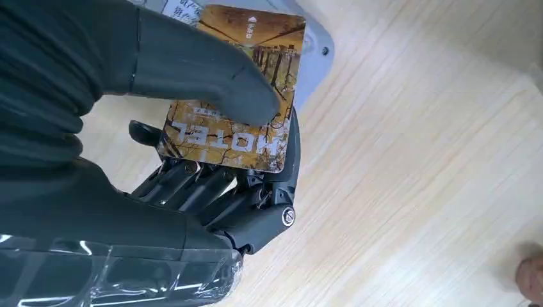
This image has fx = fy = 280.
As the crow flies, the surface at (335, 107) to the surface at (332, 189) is 7.4 cm.
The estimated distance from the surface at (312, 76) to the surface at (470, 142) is 17.9 cm.
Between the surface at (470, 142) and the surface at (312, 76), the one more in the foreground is the surface at (312, 76).
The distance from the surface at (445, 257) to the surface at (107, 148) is 35.9 cm.
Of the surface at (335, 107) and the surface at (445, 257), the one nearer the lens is the surface at (335, 107).
